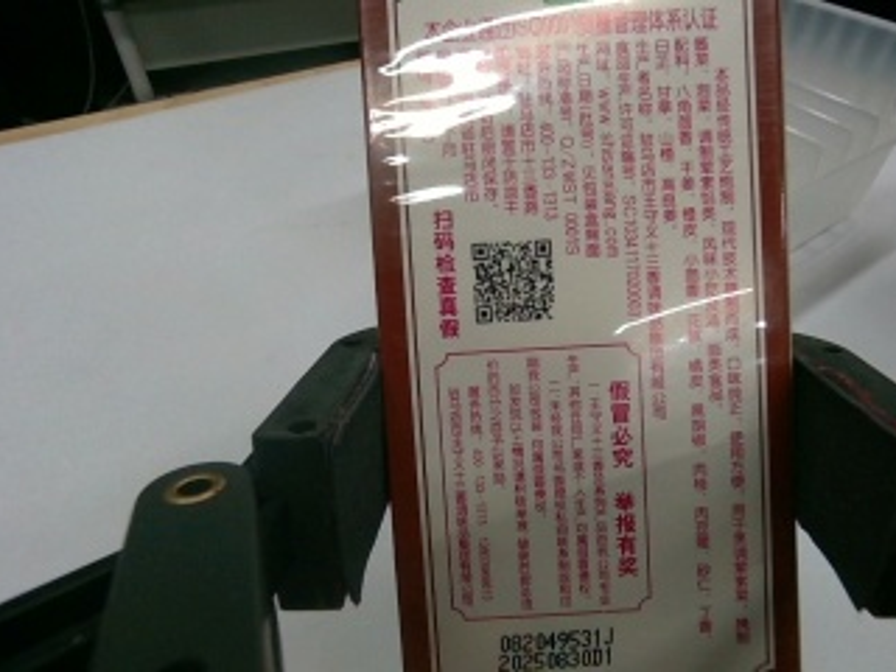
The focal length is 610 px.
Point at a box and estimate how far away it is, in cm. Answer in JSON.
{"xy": [575, 119], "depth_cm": 7.5}
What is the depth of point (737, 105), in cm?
7.5
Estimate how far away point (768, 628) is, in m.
0.080
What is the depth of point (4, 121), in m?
1.269
